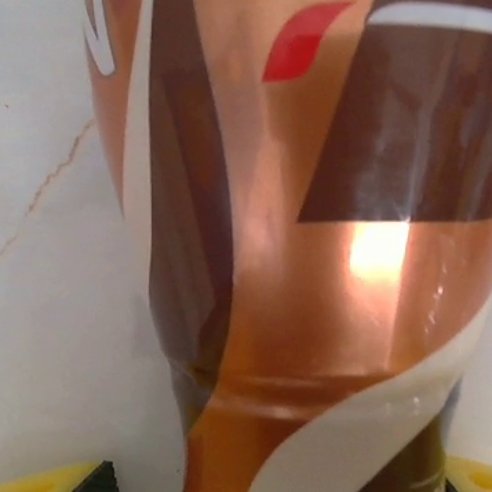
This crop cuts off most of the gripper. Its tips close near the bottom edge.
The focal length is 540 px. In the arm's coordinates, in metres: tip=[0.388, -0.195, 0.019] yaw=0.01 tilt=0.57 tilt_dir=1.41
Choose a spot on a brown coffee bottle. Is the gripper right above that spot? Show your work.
Brown coffee bottle: pixel (334, 229)
Spot straight below the gripper: (260, 483)
Offset right in the image ≈ 0.002 m
Offset up in the image ≈ 0.034 m
Image right, in the arm's axes = (cos(yaw), sin(yaw)) = (cos(0.01), sin(0.01)) = (1.000, 0.010)
Image up, in the arm's axes = (-sin(yaw), cos(yaw)) = (-0.010, 1.000)
Move = offset right × image right + offset up × image up = 0.002 × (1.000, 0.010) + 0.034 × (-0.010, 1.000) = (0.002, 0.034) m
Target = tip + move = (0.388, -0.195) + (0.002, 0.034) = (0.390, -0.161) m
Distance to move = √(0.002² + 0.034²) = 0.034 m
Lined up (within 0.02 m)? 0.034 ≥ 0.02, so no
